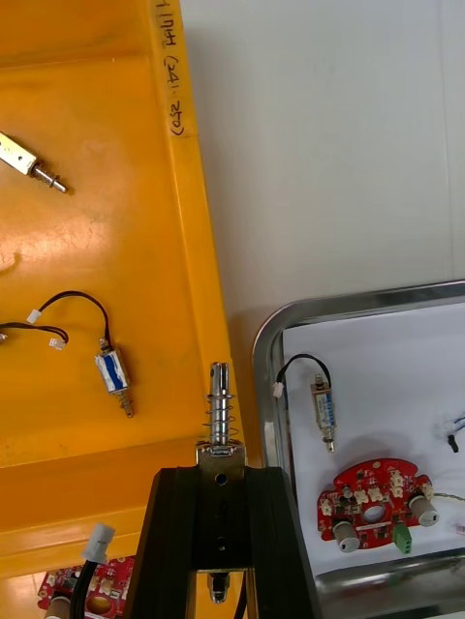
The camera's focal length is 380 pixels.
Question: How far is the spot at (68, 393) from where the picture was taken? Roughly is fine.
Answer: 0.27 m

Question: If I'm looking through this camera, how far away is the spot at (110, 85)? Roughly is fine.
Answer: 0.25 m

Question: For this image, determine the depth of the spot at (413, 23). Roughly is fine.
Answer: 0.26 m

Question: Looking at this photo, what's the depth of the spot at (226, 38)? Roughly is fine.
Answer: 0.25 m

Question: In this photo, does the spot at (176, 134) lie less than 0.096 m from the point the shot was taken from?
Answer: No

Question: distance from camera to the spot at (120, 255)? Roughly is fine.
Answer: 0.26 m

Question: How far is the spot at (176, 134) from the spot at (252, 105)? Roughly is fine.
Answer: 0.09 m

